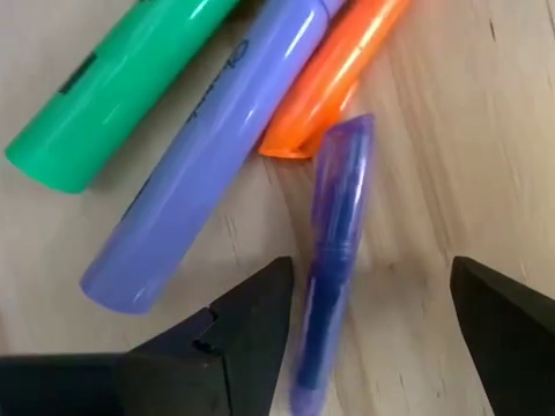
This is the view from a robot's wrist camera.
Input: Left/right offset of the orange marker at (334, 74) with respect to the end effector? In centimeters, please.
Output: 1 cm left
Input: how to center the jaws on the green marker at (116, 86)? left or right, up or down, how much
In centimeters, please.
Output: 6 cm left / 5 cm up
Input: Estimate the vertical offset, in the tool frame, from the end-effector axis to the lilac marker at (213, 151). In centimeters, please.
Output: 4 cm up
Input: What's the sideways correction so the jaws line up with the lilac marker at (213, 151)? In centimeters, please.
Output: 4 cm left
Input: How far left or right should I steer the arm to line up with the purple marker at (332, 247)? In centimeters, please.
Output: 1 cm left
